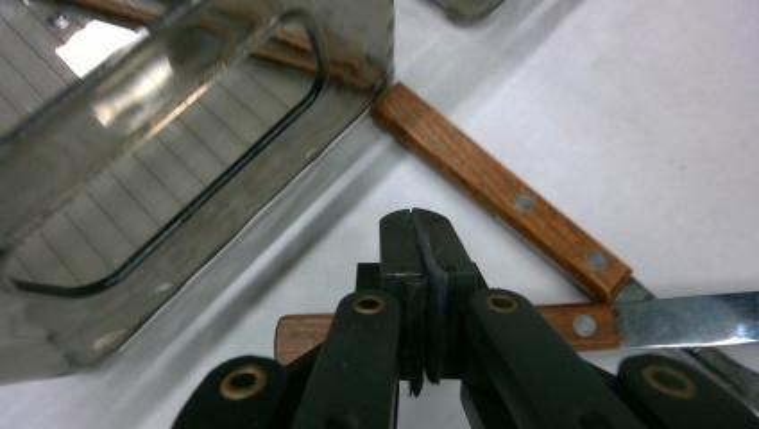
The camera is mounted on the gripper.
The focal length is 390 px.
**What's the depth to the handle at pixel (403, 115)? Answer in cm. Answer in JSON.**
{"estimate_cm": 13.5}

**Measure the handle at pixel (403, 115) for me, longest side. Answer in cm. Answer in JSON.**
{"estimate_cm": 9.8}

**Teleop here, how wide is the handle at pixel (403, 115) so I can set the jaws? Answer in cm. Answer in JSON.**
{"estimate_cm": 1.3}

